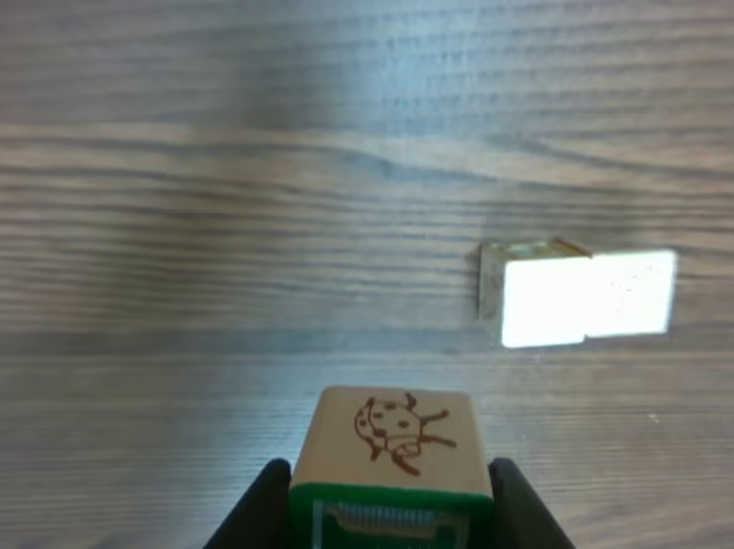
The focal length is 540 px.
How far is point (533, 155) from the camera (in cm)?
19.7
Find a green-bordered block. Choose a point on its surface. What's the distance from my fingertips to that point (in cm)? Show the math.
Where the fingertips would meet: at (376, 492), depth ~ 9.5 cm
Green-bordered block: at (391, 501), depth ~ 7.8 cm
Forward = object depth - fingertip depth = 7.8 - 9.5 = -1.7 cm
Right of the fingertips ~ 0.2 cm
Down from the fingertips ~ -0.5 cm
Distance = sqrt(forward**2 + right**2 + down**2) = sqrt((-1.7)**2 + 0.2**2 + (-0.5)**2) = 1.8 cm
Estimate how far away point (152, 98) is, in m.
0.18
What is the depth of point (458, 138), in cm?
19.2
